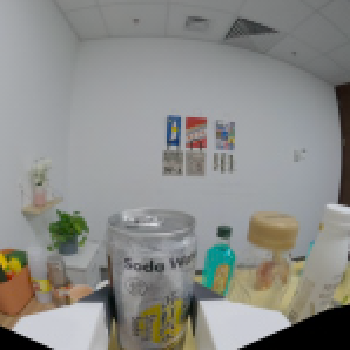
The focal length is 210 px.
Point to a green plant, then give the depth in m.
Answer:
[66, 231], 1.144 m

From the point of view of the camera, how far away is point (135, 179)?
1901mm

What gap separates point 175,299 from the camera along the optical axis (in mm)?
91

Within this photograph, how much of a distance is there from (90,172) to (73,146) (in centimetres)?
30.7

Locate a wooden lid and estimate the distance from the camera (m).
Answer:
(271,245), 0.119 m

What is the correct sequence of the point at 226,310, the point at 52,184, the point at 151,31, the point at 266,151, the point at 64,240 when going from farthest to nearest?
the point at 266,151 > the point at 151,31 > the point at 52,184 > the point at 64,240 > the point at 226,310

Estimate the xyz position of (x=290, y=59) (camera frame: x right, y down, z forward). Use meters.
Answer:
(1.499, -1.433, 1.930)

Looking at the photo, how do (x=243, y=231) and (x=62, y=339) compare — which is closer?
(x=62, y=339)

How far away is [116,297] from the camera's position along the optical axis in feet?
0.303

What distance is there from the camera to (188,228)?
9.5 cm

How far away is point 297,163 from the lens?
6.912 feet

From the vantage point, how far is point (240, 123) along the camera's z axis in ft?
6.493

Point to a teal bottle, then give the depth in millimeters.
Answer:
[219,261], 229 millimeters

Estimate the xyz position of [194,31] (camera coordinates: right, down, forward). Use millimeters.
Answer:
(248, -1454, 1703)

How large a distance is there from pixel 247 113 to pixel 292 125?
24.80 inches

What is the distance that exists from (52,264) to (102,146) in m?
1.489

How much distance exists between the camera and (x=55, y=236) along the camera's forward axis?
110.2 cm

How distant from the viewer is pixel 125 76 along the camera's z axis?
5.920ft

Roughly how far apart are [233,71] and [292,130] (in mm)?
936

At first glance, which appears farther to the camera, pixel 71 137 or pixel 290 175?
pixel 290 175

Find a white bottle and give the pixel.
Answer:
(330, 245)

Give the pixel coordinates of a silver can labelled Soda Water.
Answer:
(154, 287)
